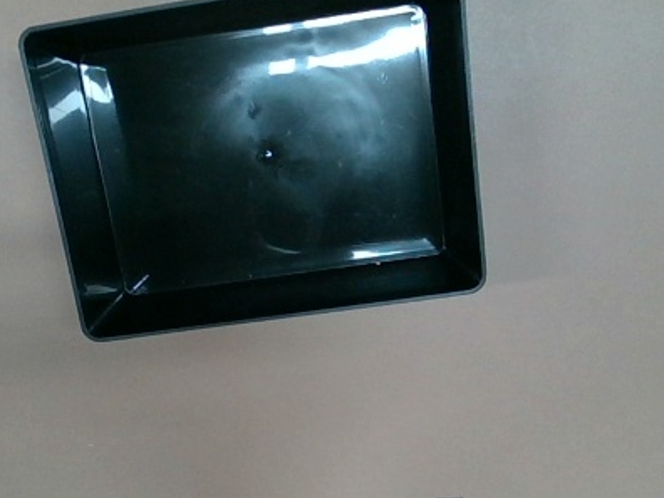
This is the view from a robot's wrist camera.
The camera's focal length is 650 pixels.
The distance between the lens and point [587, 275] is six hundred fifteen millimetres.
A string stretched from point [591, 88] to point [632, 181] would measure ninety-three millimetres.
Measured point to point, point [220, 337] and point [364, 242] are one hundred sixty-four millimetres apart.
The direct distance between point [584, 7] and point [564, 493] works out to four hundred fifty-nine millimetres.
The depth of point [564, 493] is six hundred fifty-seven millimetres.
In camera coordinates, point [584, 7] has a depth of five hundred sixty-nine millimetres.
